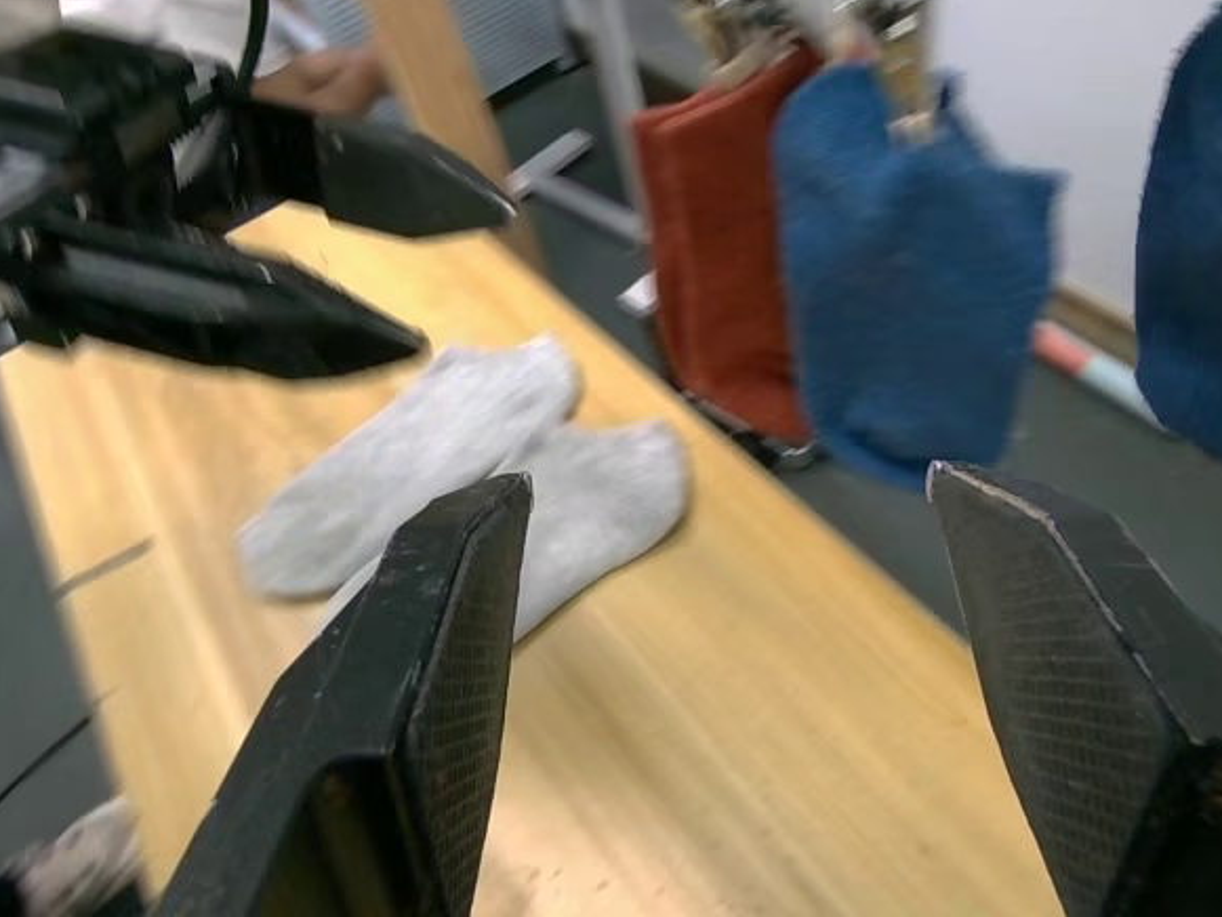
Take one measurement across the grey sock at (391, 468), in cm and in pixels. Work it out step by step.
True size ≈ 19.1 cm
Edges: (247, 577), (558, 344)
Size in the image = √((558 - 247)² + (577 - 344)²) = 389 px
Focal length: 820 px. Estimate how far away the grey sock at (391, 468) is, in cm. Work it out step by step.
Distance = focal length · true size / size in the image = 820 · 19.1 / 389 = 40.3 cm
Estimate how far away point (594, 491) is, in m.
0.396
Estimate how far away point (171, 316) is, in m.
0.159
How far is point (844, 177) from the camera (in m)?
0.277
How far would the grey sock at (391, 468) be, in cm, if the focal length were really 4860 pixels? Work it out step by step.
Distance = focal length · true size / size in the image = 4860 · 19.1 / 389 = 238.6 cm
